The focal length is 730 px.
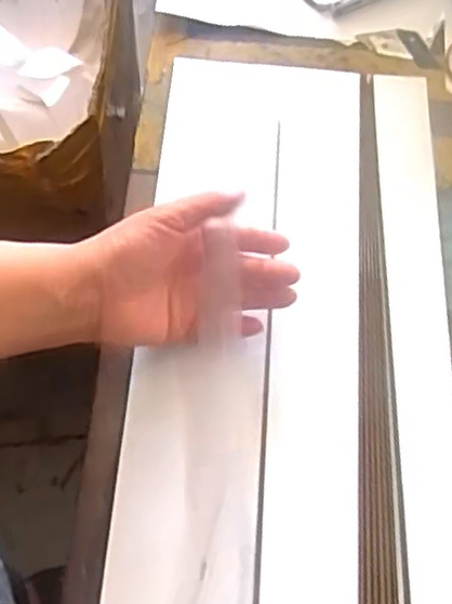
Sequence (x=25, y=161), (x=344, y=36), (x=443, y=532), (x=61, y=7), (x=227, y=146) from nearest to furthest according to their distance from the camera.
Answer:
(x=443, y=532) < (x=227, y=146) < (x=344, y=36) < (x=25, y=161) < (x=61, y=7)

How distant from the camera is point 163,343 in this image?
46.9 centimetres

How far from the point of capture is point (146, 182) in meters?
0.544

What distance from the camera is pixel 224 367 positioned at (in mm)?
474

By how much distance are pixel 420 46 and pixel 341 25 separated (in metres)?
0.069

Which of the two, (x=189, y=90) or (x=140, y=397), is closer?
(x=140, y=397)

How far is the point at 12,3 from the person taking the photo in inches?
40.99

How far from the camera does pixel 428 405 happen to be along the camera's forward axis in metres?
0.472

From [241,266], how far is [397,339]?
11.2 cm

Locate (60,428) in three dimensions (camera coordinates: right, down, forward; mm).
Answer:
(-279, 209, 1230)

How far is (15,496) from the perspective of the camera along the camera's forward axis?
3.850 ft

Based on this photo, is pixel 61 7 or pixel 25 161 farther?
pixel 61 7

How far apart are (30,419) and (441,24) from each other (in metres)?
0.898

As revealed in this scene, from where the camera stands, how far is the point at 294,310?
50.3 cm

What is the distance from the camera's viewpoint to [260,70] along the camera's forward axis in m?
0.586

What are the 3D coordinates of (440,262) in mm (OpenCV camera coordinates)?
(152, -29, 524)

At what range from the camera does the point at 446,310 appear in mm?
510

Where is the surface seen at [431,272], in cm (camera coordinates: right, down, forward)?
(14.4, -2.2, 51.8)

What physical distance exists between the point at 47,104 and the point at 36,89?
0.086 feet

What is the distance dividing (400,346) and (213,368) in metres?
0.122

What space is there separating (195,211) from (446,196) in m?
0.212

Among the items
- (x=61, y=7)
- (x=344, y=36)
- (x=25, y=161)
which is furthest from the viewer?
(x=61, y=7)
